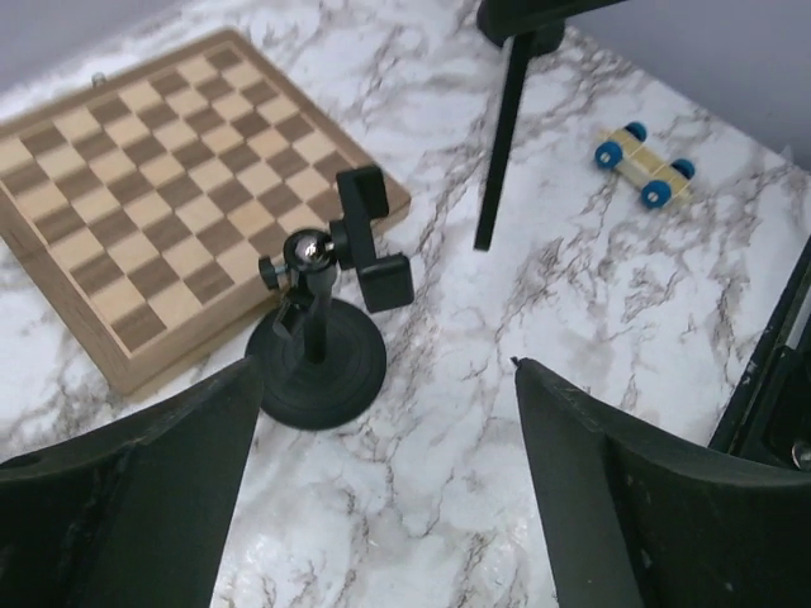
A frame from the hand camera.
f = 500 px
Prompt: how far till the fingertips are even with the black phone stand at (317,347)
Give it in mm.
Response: approx. 129 mm

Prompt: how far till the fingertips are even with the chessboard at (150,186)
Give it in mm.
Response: approx. 274 mm

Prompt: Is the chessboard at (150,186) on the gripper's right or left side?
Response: left

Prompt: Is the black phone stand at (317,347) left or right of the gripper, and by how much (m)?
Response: left: 0.060 m

